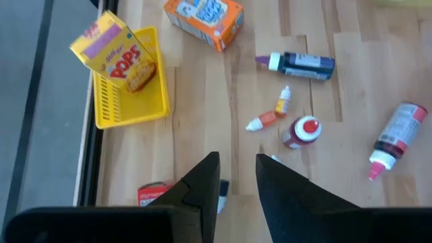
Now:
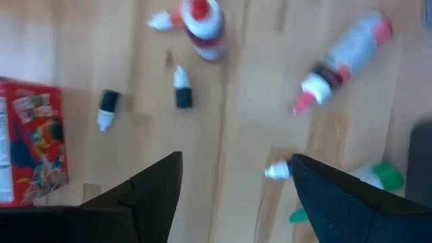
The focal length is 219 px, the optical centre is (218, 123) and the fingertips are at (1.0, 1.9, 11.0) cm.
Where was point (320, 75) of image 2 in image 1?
[383, 150]
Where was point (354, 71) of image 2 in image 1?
[409, 143]
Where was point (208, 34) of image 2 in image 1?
[313, 139]
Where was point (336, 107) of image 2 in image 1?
[401, 171]
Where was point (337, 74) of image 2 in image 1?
[397, 148]
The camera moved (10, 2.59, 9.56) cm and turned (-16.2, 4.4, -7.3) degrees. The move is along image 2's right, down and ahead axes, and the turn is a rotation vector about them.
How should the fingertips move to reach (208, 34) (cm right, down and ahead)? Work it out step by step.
In image 1: (313, 139)
Lens distortion: small
With the camera's turn undone = (313, 139) rotated by (16.2, -4.4, 7.3) degrees = (296, 88)
Disparity in x = 296 − 208 = 88 px
Pixels from centre = 296 − 218 = 78 px
Depth = (focal length × move right − pixels from centre × move ahead) ÷ disparity = (219 × 10 − 78 × 9.56) ÷ 88 = (2190 − 745.68) ÷ 88 = 1444.32 ÷ 88 = 16.4 cm
Right of the camera = (x − centre x) × depth ÷ focal length = (208 − 218) × 16.4 ÷ 219 = -0.7 cm
Down from the camera = (y − centre y) × depth ÷ focal length = (34 − 123) × 16.4 ÷ 219 = -6.7 cm
Offset = (right, down, depth) − fingertips = (-0.7, -6.7, 16.4) − (1.0, 1.9, 11.0) = (-1.7, -8.6, 5.4) cm
Is that point where the fingertips would close? no
